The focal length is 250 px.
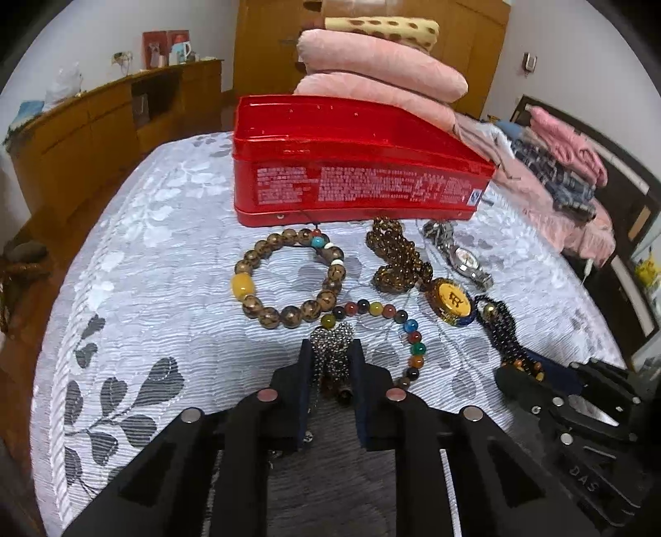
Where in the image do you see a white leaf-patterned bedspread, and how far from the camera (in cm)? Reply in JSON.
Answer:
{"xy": [165, 231], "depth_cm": 16.8}

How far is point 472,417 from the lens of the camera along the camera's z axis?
2.46 inches

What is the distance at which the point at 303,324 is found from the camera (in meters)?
0.136

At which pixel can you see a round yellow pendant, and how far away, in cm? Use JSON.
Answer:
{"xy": [450, 302], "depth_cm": 15.4}

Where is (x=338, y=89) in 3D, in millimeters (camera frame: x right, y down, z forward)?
(26, -686, 719)

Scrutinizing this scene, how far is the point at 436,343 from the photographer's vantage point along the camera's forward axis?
141mm

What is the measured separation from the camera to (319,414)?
0.106 metres

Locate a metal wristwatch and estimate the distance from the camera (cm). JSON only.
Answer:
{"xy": [463, 256], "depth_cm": 18.9}

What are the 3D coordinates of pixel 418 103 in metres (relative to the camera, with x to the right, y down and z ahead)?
(0.328, -0.663, 0.737)

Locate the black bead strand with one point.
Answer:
(500, 326)

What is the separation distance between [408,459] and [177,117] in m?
2.262

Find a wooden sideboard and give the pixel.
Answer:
(103,124)

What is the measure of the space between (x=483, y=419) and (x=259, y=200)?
0.576ft

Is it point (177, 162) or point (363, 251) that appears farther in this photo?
point (177, 162)

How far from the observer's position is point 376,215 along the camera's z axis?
20.7 centimetres

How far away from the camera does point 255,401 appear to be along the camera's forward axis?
7.4 centimetres

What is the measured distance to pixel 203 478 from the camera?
0.049 m

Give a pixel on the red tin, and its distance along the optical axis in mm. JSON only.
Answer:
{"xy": [351, 182], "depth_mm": 176}

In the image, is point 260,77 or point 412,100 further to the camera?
point 260,77

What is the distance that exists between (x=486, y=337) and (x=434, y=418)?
0.113m

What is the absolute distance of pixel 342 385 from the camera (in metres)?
0.113

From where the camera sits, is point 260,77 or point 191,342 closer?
point 191,342

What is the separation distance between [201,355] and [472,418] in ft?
0.402
